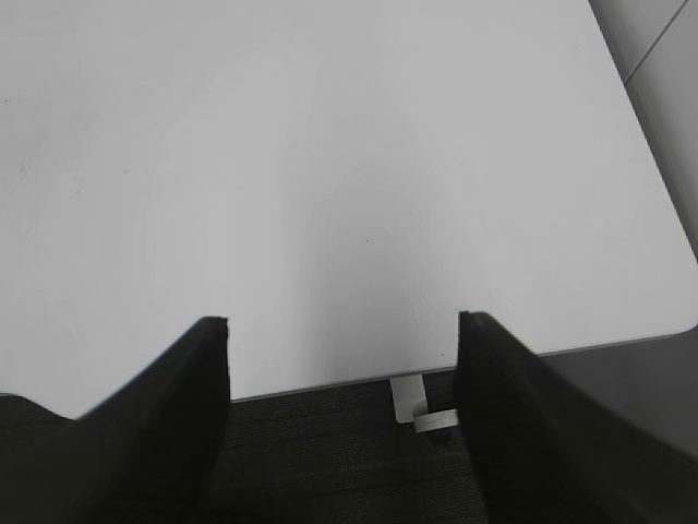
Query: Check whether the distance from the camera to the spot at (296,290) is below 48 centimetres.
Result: Yes.
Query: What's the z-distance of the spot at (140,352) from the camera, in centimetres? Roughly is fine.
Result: 32 centimetres, roughly.
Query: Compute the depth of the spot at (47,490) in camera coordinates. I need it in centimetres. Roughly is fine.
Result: Depth: 6 centimetres.
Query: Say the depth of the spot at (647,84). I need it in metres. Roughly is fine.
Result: The spot at (647,84) sits about 0.42 metres away.
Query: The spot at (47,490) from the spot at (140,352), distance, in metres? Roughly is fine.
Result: roughly 0.27 metres
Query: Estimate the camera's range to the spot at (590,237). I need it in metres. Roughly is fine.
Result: It's roughly 0.35 metres from the lens.
